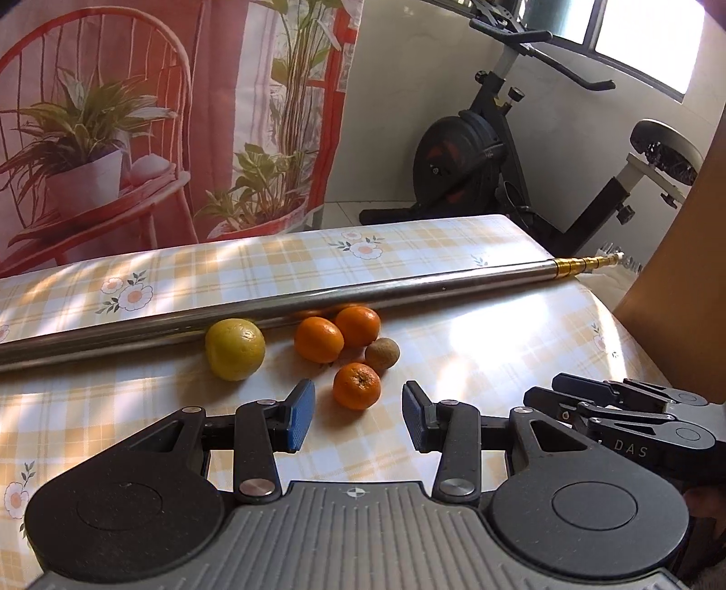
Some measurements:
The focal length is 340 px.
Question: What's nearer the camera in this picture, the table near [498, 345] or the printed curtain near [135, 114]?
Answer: table

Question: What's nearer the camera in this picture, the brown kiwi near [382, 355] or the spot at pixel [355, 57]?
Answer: brown kiwi near [382, 355]

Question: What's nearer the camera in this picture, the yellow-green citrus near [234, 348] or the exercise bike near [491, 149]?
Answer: yellow-green citrus

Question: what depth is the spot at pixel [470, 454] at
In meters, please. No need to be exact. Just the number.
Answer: 0.07

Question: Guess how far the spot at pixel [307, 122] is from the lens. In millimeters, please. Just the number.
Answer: 772

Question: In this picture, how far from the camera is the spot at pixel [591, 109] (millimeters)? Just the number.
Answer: 813

